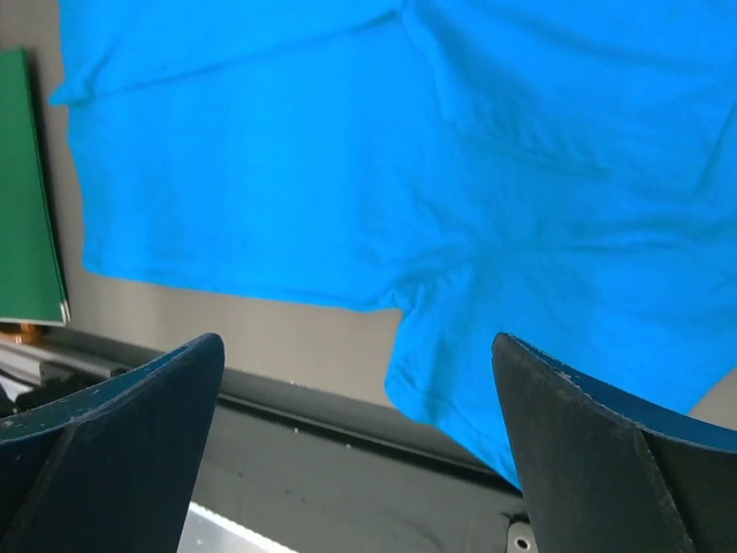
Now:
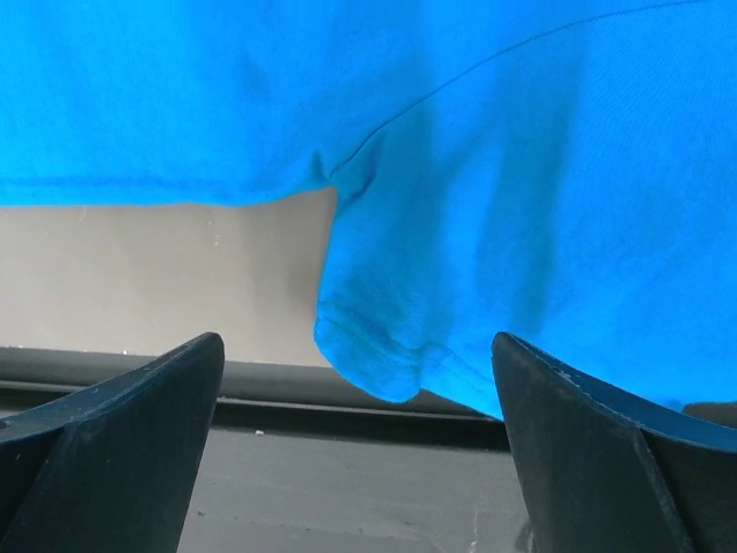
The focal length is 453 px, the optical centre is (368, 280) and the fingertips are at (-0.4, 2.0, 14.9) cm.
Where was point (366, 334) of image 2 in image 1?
[406, 381]
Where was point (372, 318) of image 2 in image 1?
[410, 374]
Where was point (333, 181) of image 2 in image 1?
[399, 305]
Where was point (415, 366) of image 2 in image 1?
[427, 402]
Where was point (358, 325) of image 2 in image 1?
[403, 377]
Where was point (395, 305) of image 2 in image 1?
[418, 366]
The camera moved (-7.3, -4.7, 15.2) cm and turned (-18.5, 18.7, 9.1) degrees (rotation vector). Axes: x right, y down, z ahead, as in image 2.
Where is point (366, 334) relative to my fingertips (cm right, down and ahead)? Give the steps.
In image 1: (406, 381)
Lens distortion: small
Without the rotation = (406, 381) rotated by (18.5, -18.7, -9.1) degrees = (260, 238)
Shift in x = 260 - 366 = -106 px
Pixels from centre = 260 - 368 = -108 px
Depth = (focal length * move right - pixels from centre * move ahead) / shift = (453 * (-7.3) - (-108) * 15.2) / (-106) = (-3306.9 - (-1641.6)) / (-106) = -1665.3 / (-106) = 15.7 cm
Right of the camera = (x - centre x) * depth / focal length = (366 - 368) * 15.7 / 453 = -0.1 cm
Down from the camera = (y - centre y) * depth / focal length = (334 - 280) * 15.7 / 453 = 1.9 cm
From the fingertips = (right, down, depth) - fingertips = (-0.1, 1.9, 15.7) - (-0.4, 2.0, 14.9) = (0.3, -0.1, 0.8) cm
Would closing now pinch that exact spot? maybe
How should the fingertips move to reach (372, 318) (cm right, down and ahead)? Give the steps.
In image 1: (410, 374)
Lens distortion: small
Without the rotation = (410, 374) rotated by (18.5, -18.7, -9.1) degrees = (263, 230)
Shift in x = 263 - 372 = -109 px
Pixels from centre = 263 - 368 = -105 px
Depth = (focal length * move right - pixels from centre * move ahead) / shift = (453 * (-7.3) - (-105) * 15.2) / (-109) = (-3306.9 - (-1596)) / (-109) = -1710.9 / (-109) = 15.7 cm
Right of the camera = (x - centre x) * depth / focal length = (372 - 368) * 15.7 / 453 = 0.1 cm
Down from the camera = (y - centre y) * depth / focal length = (318 - 280) * 15.7 / 453 = 1.3 cm
From the fingertips = (right, down, depth) - fingertips = (0.1, 1.3, 15.7) - (-0.4, 2.0, 14.9) = (0.5, -0.7, 0.8) cm
Would closing now pinch that exact spot? maybe
